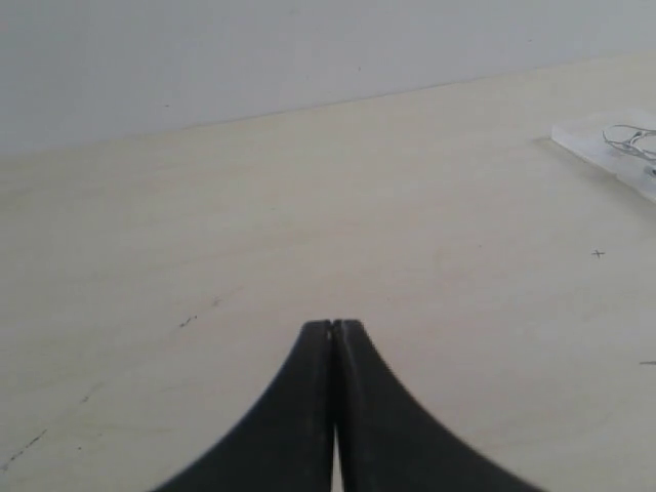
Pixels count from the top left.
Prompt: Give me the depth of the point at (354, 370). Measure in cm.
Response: 9.1 cm

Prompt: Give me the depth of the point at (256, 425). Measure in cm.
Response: 7.5 cm

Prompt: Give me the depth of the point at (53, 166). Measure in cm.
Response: 59.9 cm

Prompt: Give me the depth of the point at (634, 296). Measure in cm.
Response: 36.2 cm

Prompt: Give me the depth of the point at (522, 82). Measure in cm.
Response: 70.1 cm

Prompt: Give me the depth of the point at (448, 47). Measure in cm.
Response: 68.7 cm

